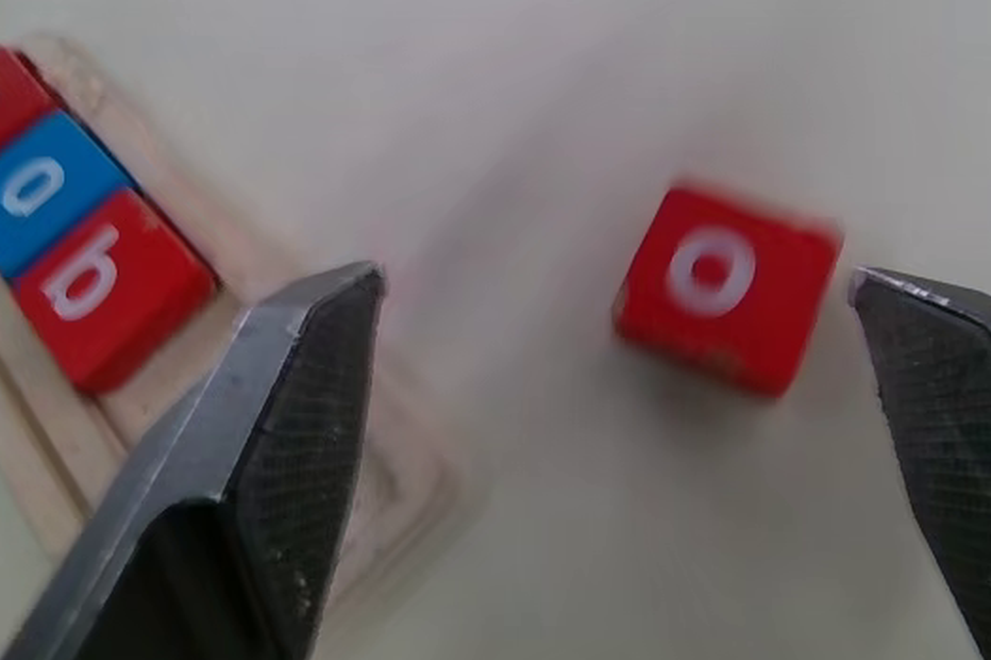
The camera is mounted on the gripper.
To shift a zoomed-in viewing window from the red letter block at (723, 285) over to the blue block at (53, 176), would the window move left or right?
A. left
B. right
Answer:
A.
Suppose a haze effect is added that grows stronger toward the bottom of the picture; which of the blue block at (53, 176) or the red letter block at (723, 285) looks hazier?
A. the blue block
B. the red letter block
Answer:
B.
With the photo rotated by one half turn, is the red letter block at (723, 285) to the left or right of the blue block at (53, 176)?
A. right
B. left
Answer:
B.
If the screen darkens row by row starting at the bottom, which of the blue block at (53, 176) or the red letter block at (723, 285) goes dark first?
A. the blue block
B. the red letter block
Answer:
B.
